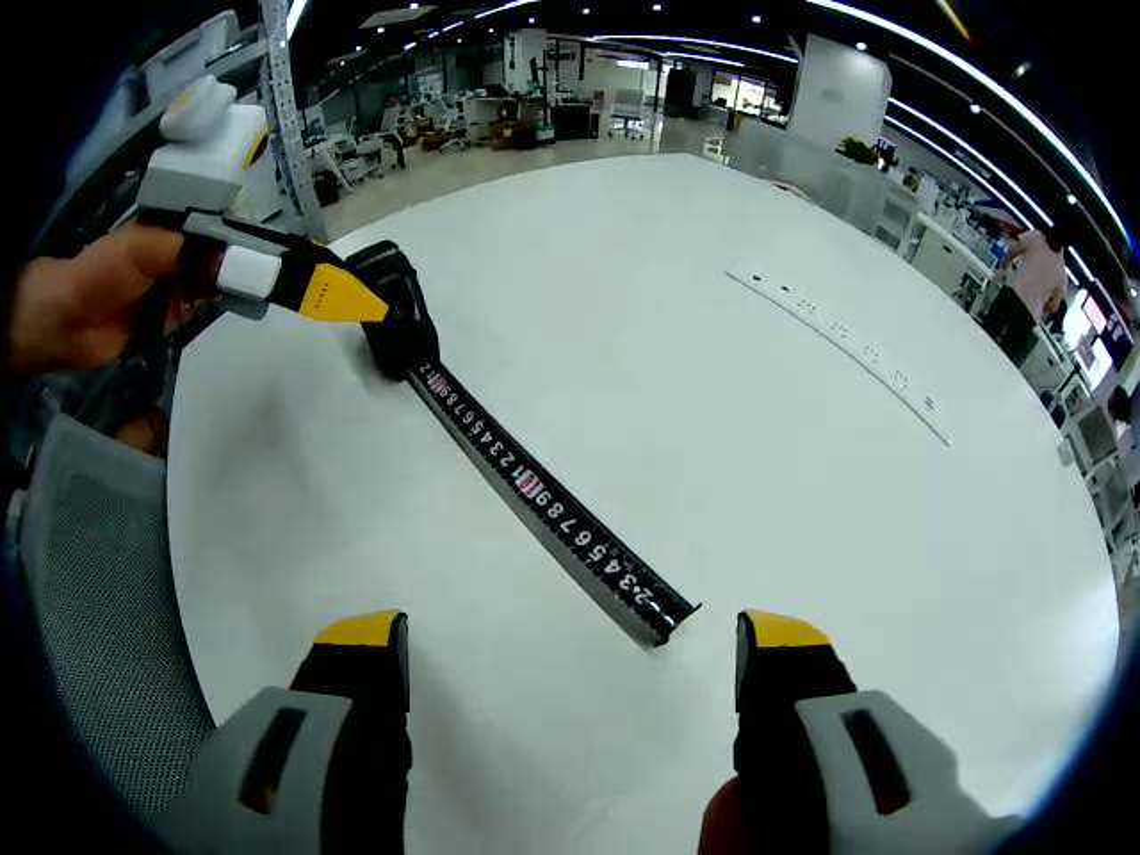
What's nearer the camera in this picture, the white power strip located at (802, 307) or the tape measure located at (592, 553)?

the tape measure

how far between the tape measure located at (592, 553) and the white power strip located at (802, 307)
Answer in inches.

roughly 13.5 inches

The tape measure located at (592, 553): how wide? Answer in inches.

roughly 1.0 inches

